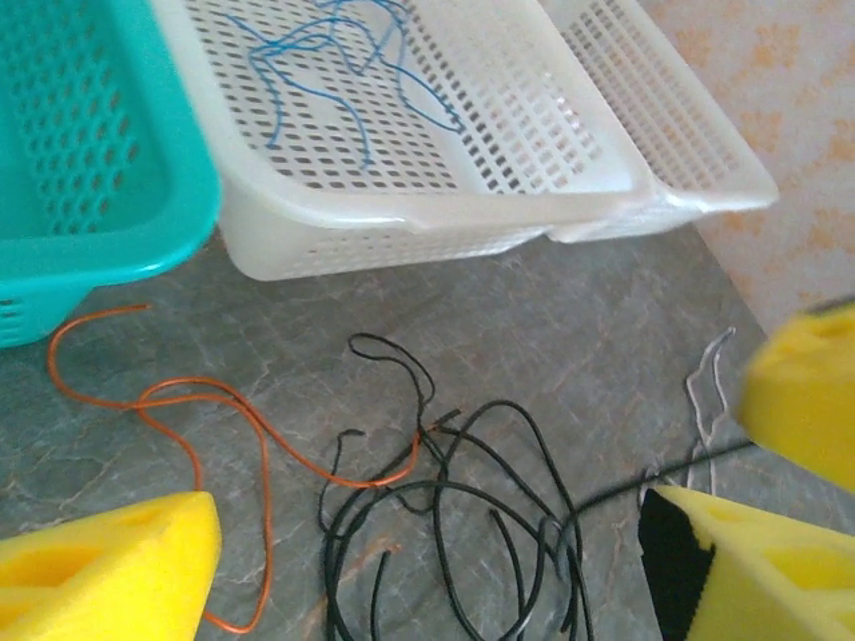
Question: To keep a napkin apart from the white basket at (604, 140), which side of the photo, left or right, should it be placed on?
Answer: left

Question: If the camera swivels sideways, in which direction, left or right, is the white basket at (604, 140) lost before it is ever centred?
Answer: left

